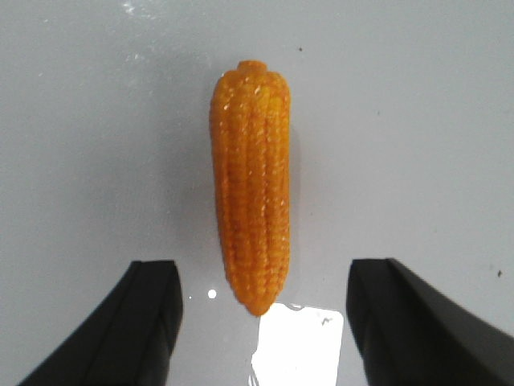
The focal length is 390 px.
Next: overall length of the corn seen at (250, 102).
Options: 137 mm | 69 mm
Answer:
137 mm
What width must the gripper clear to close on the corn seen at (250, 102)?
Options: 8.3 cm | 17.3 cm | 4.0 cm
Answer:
4.0 cm
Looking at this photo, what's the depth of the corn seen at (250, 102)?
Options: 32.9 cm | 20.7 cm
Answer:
20.7 cm
